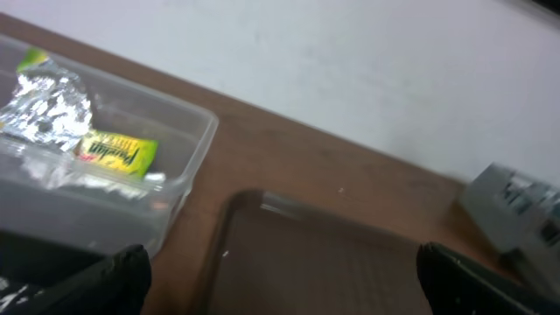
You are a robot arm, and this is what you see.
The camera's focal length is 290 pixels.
Find the distance between the spot at (10, 178) and the spot at (457, 19). Give it in mm. No need to be exact. Return JSON. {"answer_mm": 661}
Find the distance between the spot at (101, 237) and the spot at (53, 104). Give it in mm. No need to be exact. Return JSON. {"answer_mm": 150}
Find the distance between the spot at (178, 164) and the spot at (356, 198). Give it in mm. No need to be exact. Return JSON. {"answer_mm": 284}
